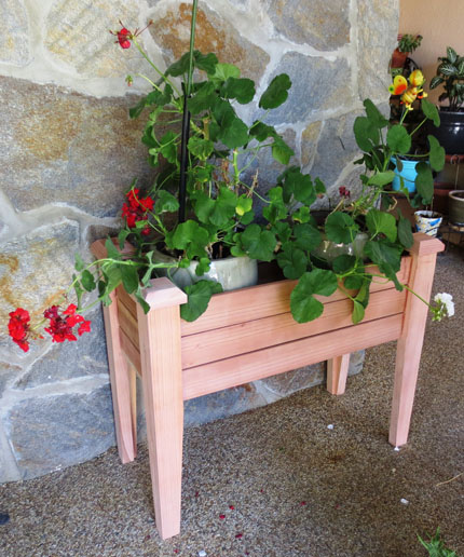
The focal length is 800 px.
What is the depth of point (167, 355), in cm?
201.2
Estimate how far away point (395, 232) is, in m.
2.153
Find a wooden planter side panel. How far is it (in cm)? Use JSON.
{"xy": [268, 302], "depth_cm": 213.0}
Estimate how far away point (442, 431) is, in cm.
272.2
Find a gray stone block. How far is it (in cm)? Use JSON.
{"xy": [59, 430], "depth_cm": 246.2}
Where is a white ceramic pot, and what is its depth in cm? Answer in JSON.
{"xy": [216, 272], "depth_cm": 206.5}
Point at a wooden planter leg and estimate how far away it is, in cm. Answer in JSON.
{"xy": [163, 399], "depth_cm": 206.1}
